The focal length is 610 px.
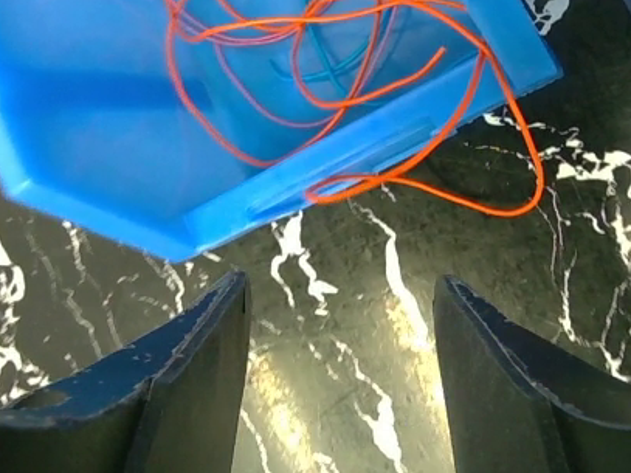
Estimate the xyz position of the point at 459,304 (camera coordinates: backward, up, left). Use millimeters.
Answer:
(-119, -13, -29)

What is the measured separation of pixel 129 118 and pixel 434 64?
116mm

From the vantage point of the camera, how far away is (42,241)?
344 mm

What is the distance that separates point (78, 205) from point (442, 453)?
179 millimetres

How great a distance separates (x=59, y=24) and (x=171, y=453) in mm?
181

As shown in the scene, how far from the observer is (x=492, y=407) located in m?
0.092

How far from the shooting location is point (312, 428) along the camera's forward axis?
0.950ft

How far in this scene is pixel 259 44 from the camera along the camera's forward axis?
0.257 m

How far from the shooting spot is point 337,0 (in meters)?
0.240

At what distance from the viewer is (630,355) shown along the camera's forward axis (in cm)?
22.2

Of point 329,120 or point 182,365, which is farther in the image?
point 329,120

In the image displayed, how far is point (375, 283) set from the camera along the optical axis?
26.1cm

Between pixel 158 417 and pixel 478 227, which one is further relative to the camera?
pixel 478 227

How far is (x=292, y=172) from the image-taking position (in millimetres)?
206

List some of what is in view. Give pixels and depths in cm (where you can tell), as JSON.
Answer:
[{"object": "cables", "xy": [299, 14]}, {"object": "blue bin", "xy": [48, 79], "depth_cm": 20.1}]

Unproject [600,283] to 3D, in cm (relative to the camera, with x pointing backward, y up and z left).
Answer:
(-22.1, -1.7, -10.6)

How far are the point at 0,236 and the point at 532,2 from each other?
1.018ft

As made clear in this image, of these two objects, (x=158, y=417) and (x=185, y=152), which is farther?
(x=185, y=152)
